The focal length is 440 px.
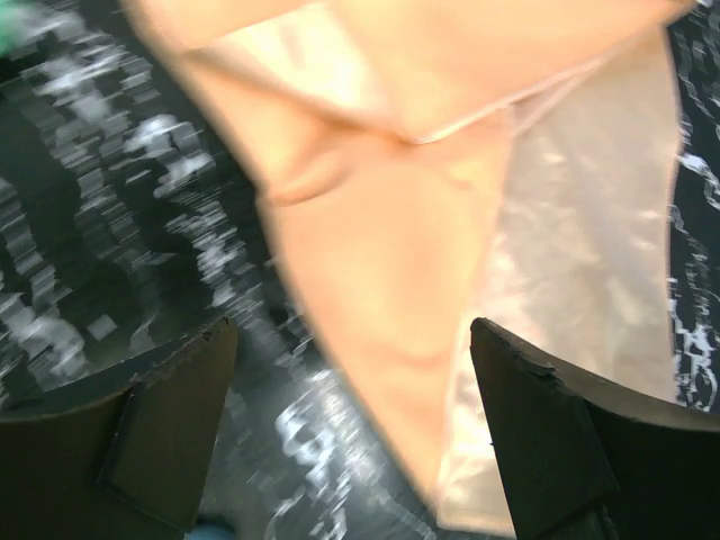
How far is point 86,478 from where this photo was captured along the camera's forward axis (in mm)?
67

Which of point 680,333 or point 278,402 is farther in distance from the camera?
point 680,333

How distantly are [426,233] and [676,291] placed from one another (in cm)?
22.7

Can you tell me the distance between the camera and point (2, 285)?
0.758ft

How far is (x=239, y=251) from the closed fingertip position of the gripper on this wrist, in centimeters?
14.1

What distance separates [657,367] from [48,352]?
0.423 m

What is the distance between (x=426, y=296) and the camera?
296mm

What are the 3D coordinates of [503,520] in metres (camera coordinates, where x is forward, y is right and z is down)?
(0.302, 0.099, 0.171)

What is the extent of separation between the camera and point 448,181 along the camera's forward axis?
30.5 cm

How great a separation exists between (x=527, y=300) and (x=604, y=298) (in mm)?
71

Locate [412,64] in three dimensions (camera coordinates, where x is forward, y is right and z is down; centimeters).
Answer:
(30.2, 3.5, -14.5)

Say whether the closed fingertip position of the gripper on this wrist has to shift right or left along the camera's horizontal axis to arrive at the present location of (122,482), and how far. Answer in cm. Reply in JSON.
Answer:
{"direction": "left", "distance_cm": 4.1}

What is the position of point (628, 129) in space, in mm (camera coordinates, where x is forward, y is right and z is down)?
(353, 217, -117)

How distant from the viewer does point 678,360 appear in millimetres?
354

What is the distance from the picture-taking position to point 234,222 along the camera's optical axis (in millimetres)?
265

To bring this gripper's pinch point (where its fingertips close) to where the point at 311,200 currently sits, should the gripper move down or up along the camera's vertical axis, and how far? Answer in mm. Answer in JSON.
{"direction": "up", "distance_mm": 66}

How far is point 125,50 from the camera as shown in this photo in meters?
0.254

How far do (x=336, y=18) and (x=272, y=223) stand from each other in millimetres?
144

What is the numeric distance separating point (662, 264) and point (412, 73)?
9.98 inches

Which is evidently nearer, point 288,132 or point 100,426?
point 100,426

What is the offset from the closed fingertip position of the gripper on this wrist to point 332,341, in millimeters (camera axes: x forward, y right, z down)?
(128, -16, 23)

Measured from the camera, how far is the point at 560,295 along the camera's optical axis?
0.326 metres

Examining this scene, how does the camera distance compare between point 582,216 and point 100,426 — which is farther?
point 582,216

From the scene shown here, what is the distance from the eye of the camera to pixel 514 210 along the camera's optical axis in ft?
1.046

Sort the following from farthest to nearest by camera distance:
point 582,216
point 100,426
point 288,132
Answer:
point 582,216
point 288,132
point 100,426

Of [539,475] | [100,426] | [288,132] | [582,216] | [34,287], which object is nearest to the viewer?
[100,426]
